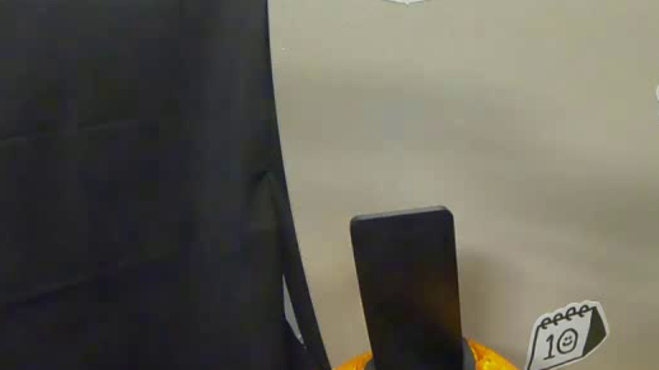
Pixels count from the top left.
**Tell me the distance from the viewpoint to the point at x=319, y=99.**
0.147 m

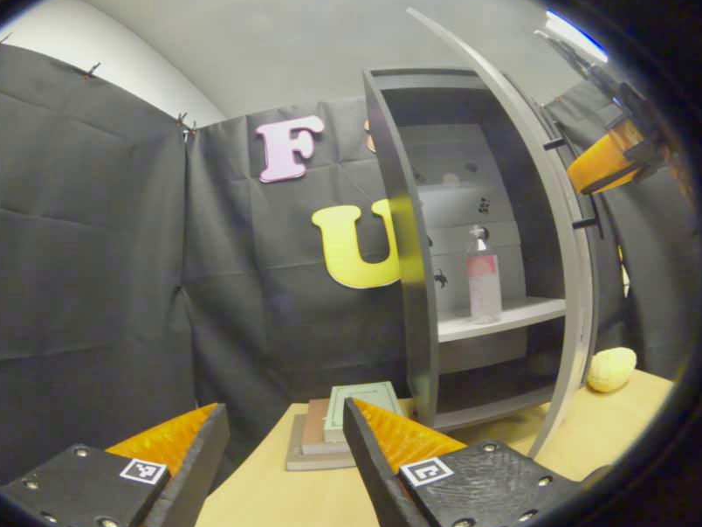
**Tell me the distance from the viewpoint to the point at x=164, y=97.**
1.302 m

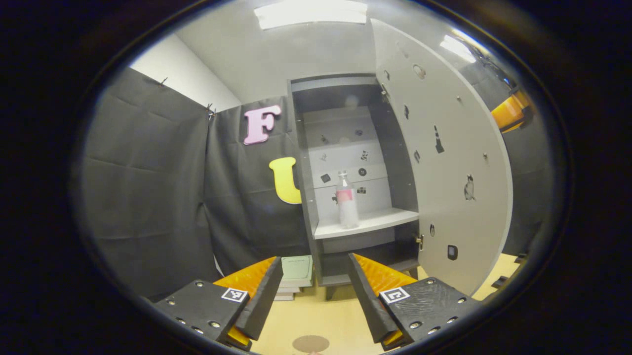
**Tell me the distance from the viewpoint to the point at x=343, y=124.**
0.804 m

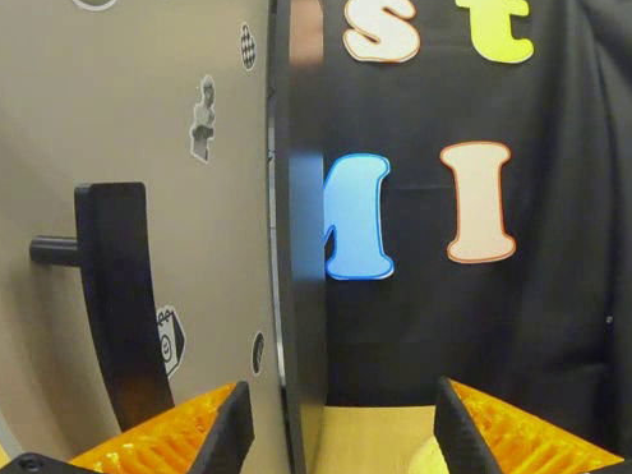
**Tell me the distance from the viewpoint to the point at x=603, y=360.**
0.824 m

